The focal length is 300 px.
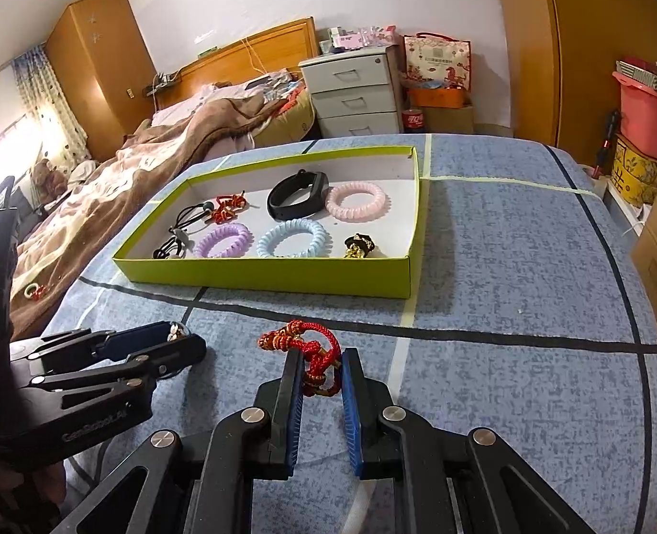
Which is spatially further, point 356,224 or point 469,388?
point 356,224

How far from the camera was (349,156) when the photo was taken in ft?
0.876

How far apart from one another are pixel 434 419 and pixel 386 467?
65 millimetres

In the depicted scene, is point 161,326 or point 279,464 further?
point 161,326

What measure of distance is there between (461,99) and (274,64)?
1081 mm

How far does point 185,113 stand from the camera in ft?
5.010

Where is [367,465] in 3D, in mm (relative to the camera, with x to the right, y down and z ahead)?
(10, 49, 61)

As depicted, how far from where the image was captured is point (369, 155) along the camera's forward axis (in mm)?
261

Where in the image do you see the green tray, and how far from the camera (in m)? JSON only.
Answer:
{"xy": [268, 276], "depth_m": 0.183}

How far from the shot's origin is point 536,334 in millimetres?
127

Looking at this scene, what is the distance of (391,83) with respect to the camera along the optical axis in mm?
1074

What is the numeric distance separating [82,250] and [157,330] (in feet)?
1.967

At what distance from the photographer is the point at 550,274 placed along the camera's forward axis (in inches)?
5.91

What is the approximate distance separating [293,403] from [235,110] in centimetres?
128.8

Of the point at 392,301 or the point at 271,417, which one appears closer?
the point at 271,417

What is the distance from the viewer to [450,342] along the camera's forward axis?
0.459 feet

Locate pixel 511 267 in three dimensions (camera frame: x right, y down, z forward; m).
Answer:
(0.118, -0.001, 0.164)

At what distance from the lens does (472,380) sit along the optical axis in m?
0.122

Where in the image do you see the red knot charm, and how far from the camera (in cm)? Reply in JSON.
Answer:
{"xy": [317, 359], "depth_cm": 11.5}
